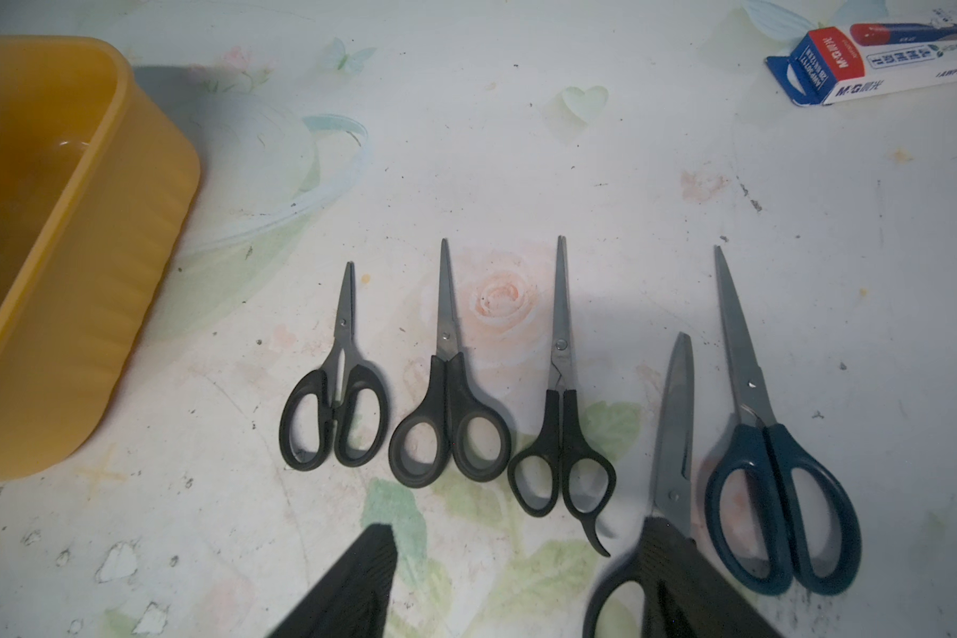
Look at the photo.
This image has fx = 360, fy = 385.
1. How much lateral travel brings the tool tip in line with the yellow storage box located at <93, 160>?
About 0.208 m to the left.
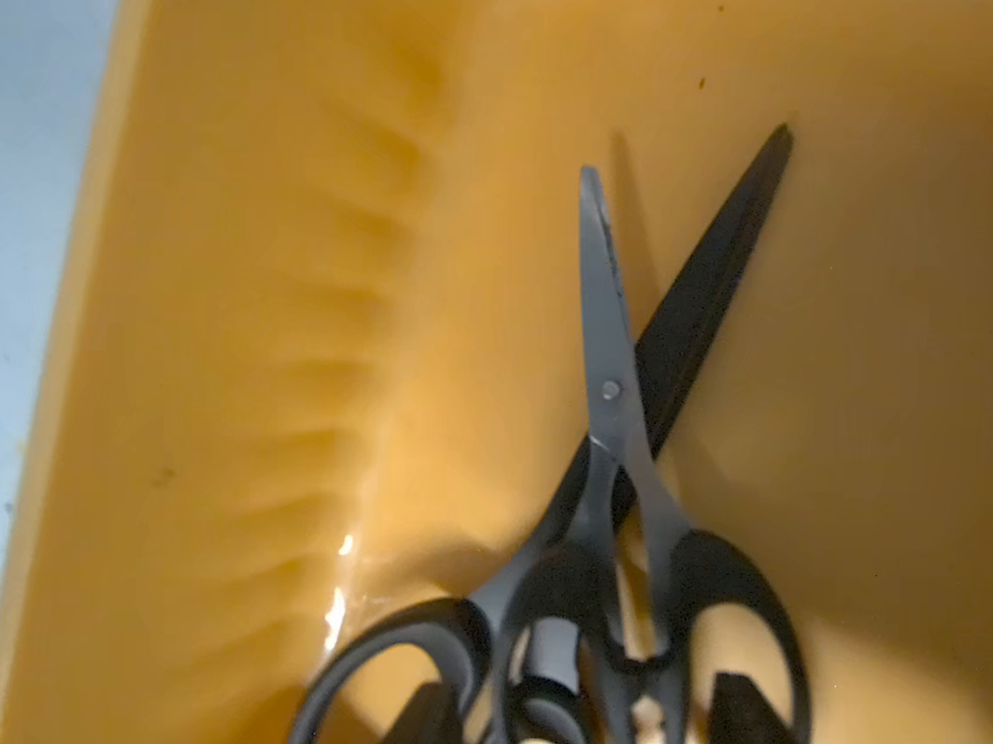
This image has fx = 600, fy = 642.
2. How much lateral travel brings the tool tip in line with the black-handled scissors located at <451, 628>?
About 0.024 m to the left.
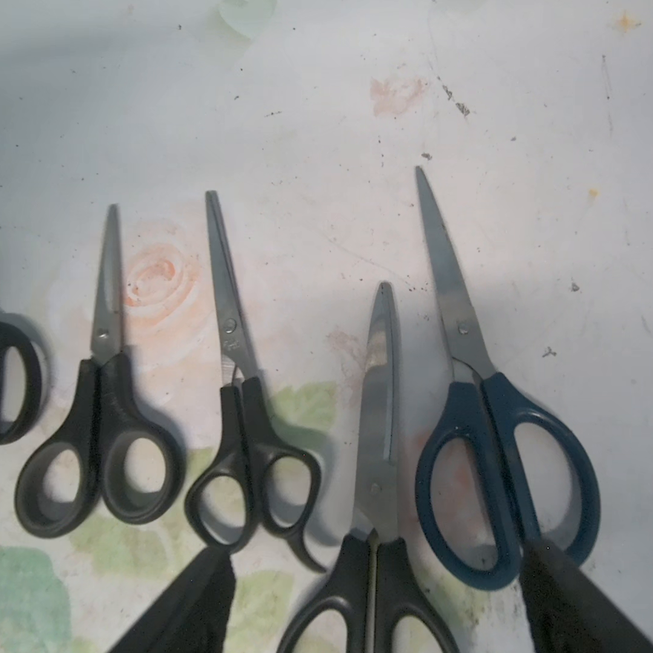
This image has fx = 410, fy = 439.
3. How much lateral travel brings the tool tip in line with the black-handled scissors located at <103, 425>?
About 0.111 m to the left.
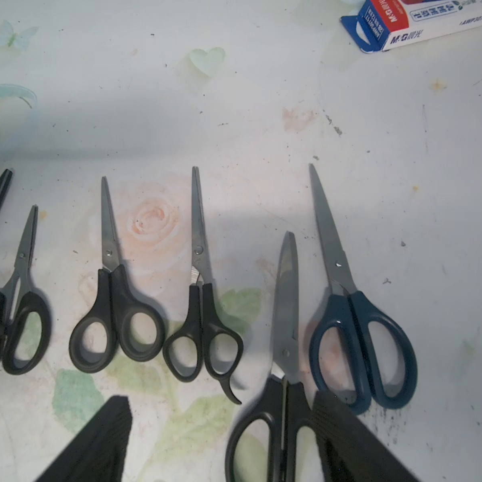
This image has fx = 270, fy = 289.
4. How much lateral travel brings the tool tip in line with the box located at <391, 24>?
About 0.159 m to the right.
